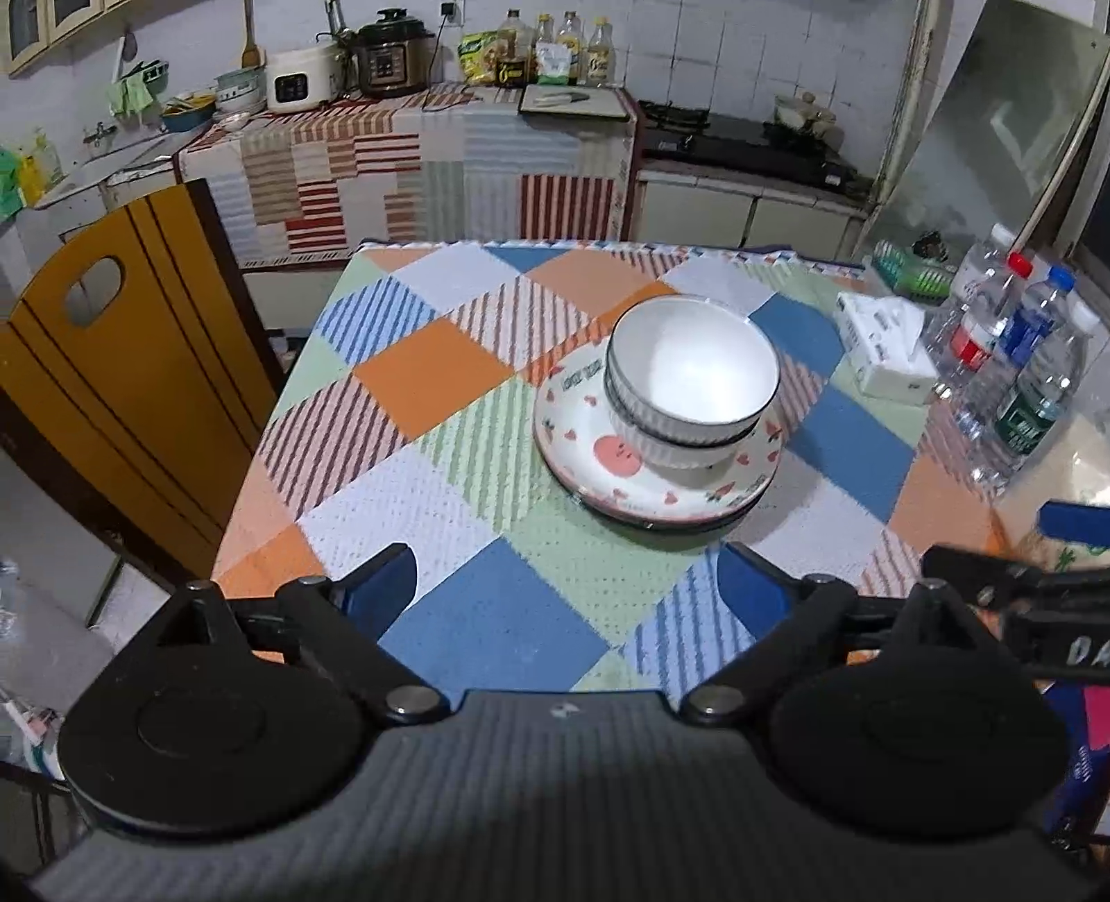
Question: How wide is the large bowl seen at x=692, y=368, so I know how far to open the claw? Answer in a sentence.
Answer: It's about 114mm across.

Question: Which has the larger depth value, the small bowl seen at x=668, y=455 or the tissue pack seen at x=880, y=330? Answer in a sentence.
Answer: The tissue pack is the more distant one.

